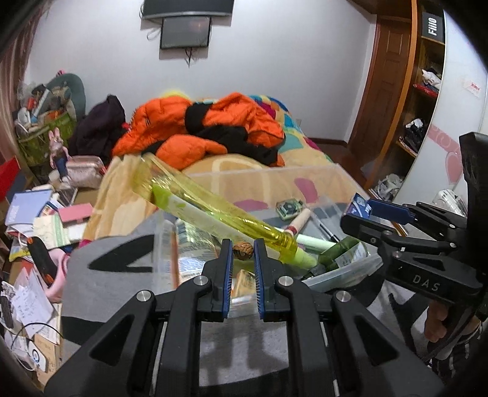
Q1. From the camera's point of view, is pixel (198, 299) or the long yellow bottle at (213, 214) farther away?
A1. the long yellow bottle at (213, 214)

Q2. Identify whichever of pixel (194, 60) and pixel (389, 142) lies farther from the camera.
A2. pixel (194, 60)

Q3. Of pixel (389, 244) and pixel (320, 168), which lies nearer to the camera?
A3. pixel (389, 244)

